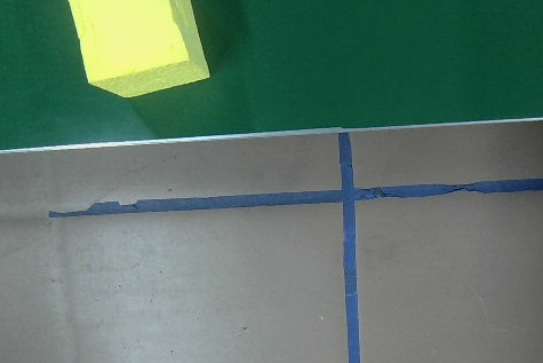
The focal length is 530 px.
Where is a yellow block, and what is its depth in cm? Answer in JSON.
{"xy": [135, 26], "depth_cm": 30.5}
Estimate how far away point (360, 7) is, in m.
0.35
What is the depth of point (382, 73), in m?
0.36
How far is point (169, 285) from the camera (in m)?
0.46
